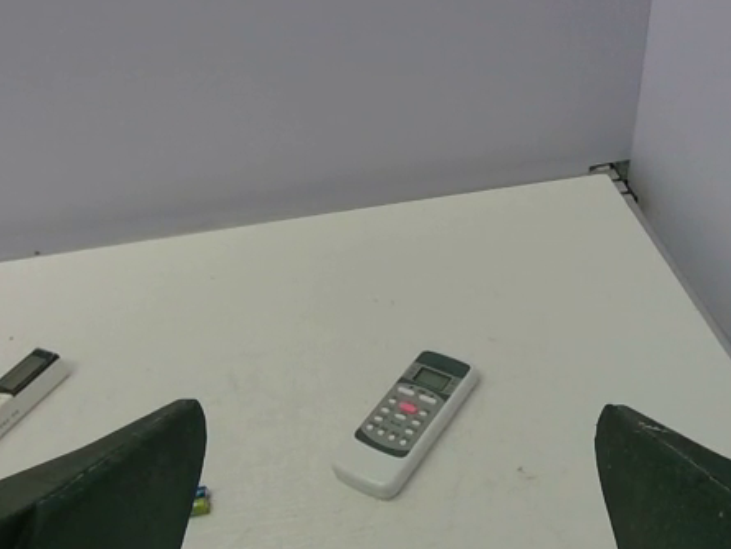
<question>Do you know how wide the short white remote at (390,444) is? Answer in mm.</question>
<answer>about 53 millimetres</answer>
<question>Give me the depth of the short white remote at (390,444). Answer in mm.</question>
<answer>about 457 millimetres</answer>
